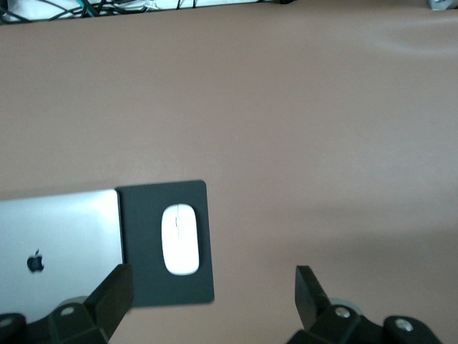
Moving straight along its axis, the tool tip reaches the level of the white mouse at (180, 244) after 29 centimetres.
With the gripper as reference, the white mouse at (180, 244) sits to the left.
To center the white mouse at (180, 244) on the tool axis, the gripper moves 7 centimetres to the left and 8 centimetres down.
